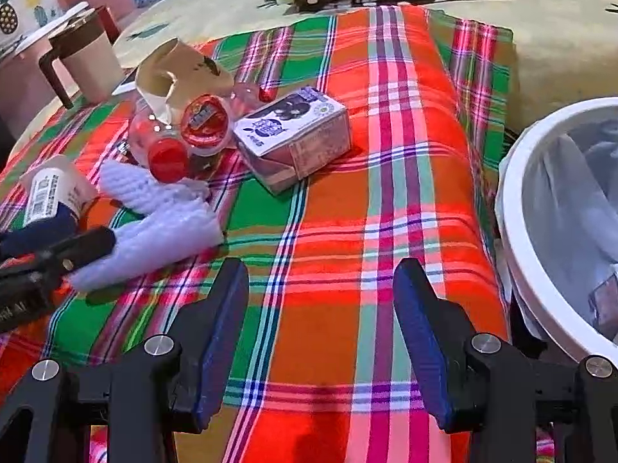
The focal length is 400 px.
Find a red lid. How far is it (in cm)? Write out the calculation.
Location: (167, 155)
Opposite edges: (166, 137), (169, 182)
Apparent size = √((169 - 166)² + (182 - 137)²) = 45 px
True size ≈ 3.1 cm
Depth = focal length × true size / apparent size = 400 × 3.1 / 45 = 27.6 cm
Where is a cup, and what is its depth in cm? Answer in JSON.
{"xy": [81, 45], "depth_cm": 47.7}
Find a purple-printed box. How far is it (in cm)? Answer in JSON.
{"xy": [299, 132], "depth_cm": 25.6}
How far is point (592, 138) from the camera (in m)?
0.262
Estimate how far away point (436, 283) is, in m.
0.183
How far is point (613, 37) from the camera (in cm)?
47.5
